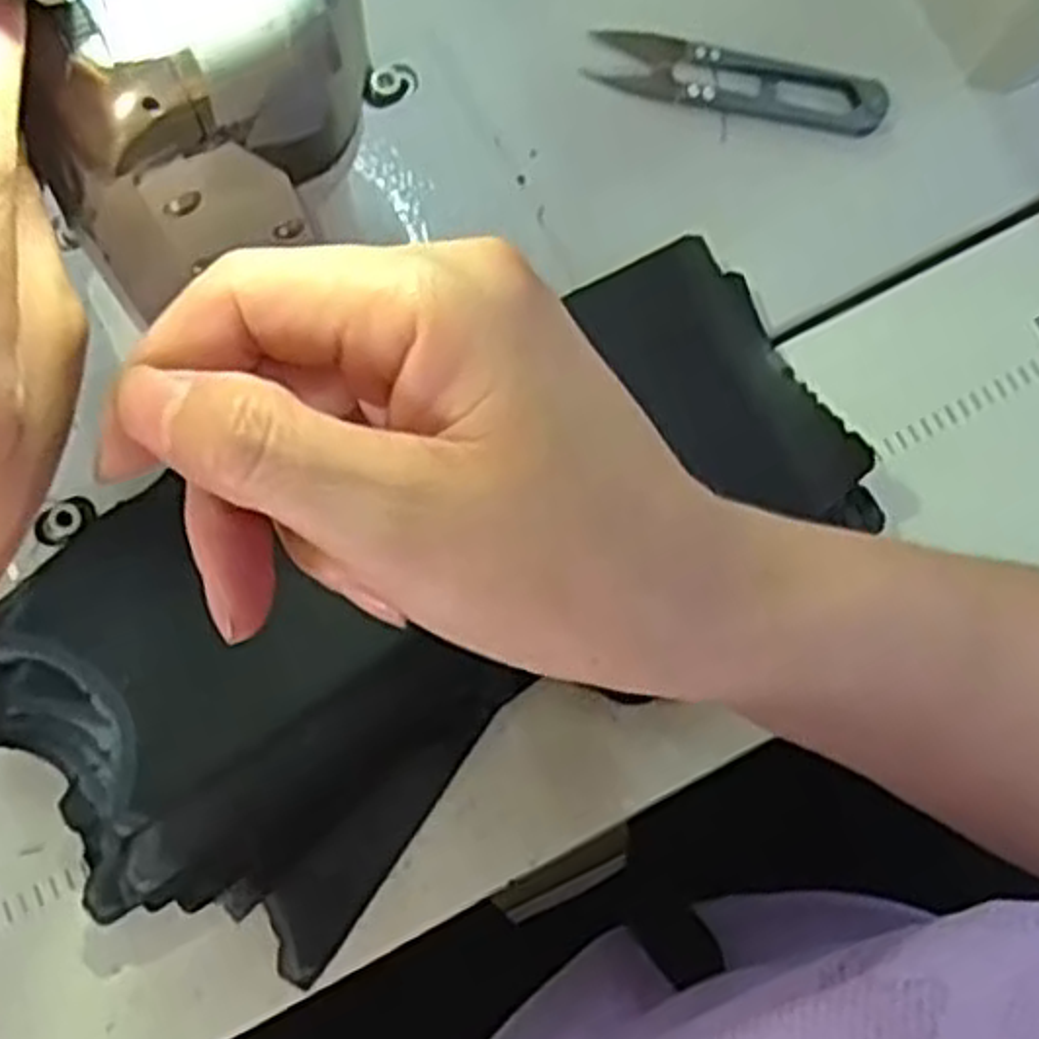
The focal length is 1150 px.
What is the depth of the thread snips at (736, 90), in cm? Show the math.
Edges: (591, 38), (889, 98)
Physical size ≈ 10.4 cm
Apparent size = √((889 − 591)² + (98 − 38)²) = 304 px
Distance from the camera = focal length × physical size / apparent size = 1150 × 10.4 / 304 = 39.3 cm
